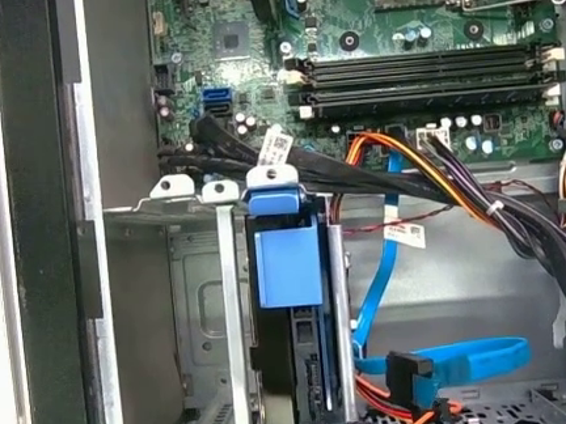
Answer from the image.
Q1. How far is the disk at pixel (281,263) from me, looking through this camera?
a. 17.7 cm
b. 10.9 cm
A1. a. 17.7 cm

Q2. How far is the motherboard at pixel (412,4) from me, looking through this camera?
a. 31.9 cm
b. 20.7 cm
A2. a. 31.9 cm

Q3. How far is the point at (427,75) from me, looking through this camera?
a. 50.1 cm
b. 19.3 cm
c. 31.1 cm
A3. c. 31.1 cm

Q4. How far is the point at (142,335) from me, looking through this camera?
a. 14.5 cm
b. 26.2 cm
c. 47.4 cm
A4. b. 26.2 cm

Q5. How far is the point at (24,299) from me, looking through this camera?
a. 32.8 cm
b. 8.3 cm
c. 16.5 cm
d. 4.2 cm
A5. c. 16.5 cm

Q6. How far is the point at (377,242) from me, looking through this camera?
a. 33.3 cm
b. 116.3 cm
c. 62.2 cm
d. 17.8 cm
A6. a. 33.3 cm

